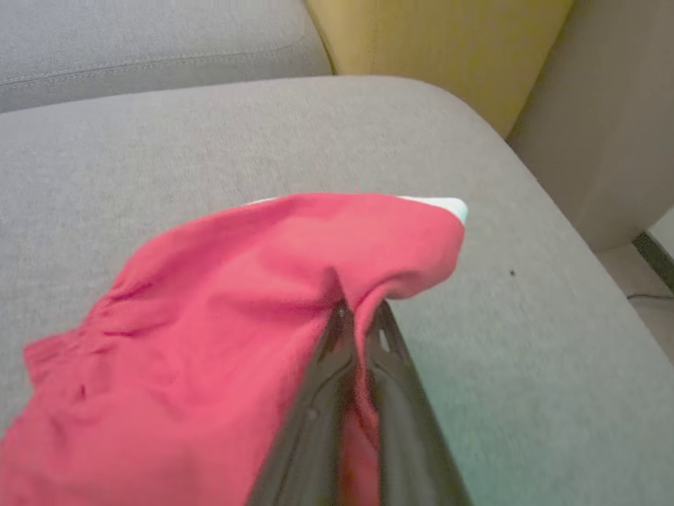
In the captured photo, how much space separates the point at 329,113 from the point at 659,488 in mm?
318

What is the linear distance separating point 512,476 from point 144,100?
37.1 centimetres

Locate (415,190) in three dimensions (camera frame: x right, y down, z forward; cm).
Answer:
(5.6, -4.4, 24.7)

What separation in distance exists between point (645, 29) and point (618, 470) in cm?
50.5

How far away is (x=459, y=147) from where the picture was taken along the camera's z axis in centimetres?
28.8

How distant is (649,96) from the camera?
411mm

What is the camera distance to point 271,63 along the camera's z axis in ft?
1.544

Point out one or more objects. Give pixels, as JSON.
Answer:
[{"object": "cloth", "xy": [222, 330]}]

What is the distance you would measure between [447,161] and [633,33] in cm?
36.4

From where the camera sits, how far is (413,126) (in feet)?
0.991

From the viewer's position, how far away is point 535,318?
188 mm

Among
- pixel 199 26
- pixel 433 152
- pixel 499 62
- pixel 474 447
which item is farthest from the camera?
pixel 499 62

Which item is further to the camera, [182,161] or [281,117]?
[281,117]

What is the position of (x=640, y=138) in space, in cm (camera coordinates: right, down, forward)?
(43.1, -16.4, 46.8)

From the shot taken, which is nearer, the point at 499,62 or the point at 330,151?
the point at 330,151

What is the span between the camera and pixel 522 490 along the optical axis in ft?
0.443

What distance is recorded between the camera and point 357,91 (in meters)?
0.333

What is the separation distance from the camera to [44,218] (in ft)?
0.703
